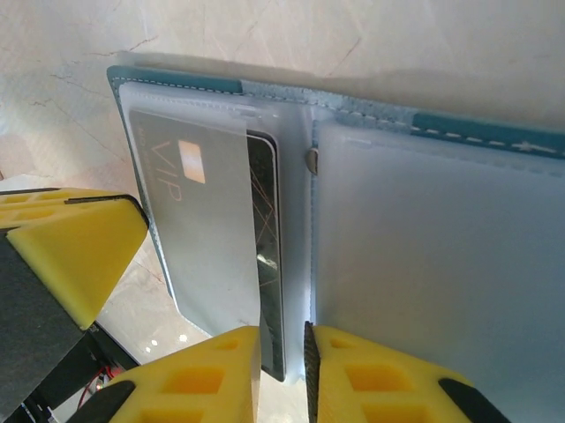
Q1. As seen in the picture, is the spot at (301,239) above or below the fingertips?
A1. In the picture, the spot at (301,239) is above the fingertips.

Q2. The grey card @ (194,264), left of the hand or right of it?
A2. Left!

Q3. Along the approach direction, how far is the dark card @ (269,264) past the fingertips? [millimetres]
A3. 8 millimetres more.

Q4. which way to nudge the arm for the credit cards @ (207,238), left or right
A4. Left, as far as I can tell.

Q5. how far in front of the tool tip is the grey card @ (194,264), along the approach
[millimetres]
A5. 29 millimetres in the pointing direction.

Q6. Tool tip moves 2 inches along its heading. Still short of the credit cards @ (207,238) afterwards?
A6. Nope

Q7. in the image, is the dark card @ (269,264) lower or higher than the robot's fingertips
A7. In the image, the dark card @ (269,264) appears higher than the robot's fingertips.

